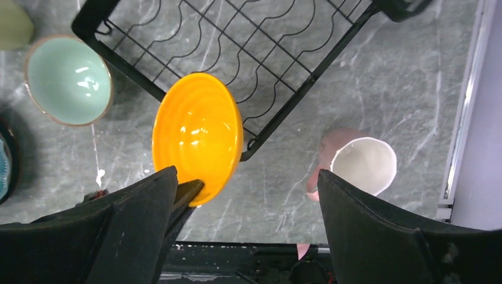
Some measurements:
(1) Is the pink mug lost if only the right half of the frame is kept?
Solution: no
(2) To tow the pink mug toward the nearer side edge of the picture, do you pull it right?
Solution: yes
